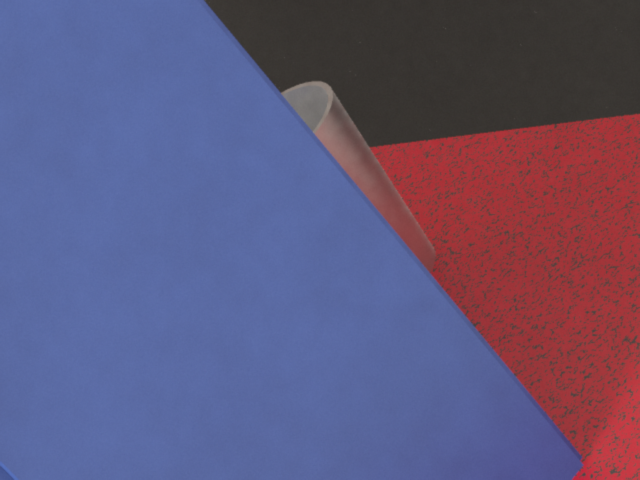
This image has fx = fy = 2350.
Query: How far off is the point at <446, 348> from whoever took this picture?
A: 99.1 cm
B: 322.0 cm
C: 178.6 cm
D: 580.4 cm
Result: A
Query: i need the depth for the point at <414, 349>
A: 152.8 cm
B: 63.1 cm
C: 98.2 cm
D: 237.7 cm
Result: C
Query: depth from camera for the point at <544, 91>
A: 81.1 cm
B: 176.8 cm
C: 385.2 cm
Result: B
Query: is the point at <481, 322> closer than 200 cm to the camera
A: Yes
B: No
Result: A
